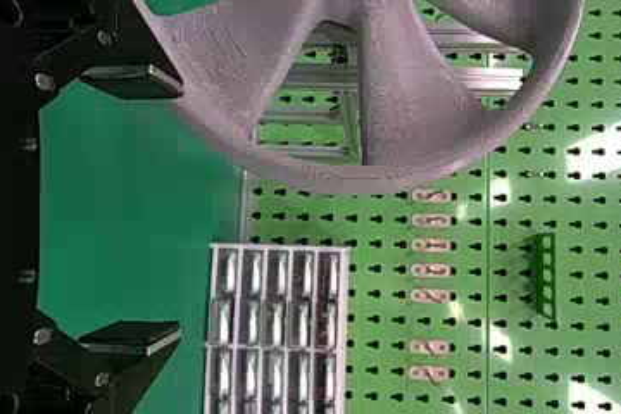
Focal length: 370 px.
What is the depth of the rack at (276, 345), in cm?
59.0
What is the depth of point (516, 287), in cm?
73.3
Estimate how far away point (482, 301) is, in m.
0.733
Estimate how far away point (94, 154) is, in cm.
35.5
